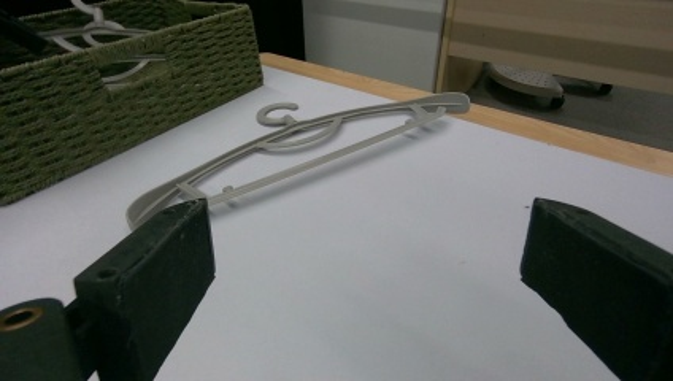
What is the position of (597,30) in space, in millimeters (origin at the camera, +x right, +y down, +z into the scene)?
(864, -526, 1131)

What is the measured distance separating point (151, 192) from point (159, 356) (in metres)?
0.303

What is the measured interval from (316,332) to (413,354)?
6.6cm

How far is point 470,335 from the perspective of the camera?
0.761 ft

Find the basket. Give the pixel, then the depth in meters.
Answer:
(119, 96), 0.407 meters

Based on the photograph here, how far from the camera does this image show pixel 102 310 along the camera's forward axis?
0.191ft

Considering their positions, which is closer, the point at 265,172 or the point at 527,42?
the point at 265,172

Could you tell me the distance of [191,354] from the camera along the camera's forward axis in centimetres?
23.1

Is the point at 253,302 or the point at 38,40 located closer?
the point at 253,302

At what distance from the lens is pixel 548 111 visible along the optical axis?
1644 mm

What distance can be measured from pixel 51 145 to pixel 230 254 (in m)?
0.254

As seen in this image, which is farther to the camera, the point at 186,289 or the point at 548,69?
the point at 548,69

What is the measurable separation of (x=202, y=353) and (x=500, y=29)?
1.463 meters

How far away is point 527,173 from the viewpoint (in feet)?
1.184

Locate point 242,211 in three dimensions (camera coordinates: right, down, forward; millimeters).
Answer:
(-92, 21, 337)

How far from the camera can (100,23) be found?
0.565 metres

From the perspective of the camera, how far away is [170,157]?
417 mm

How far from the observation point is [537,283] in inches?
3.52
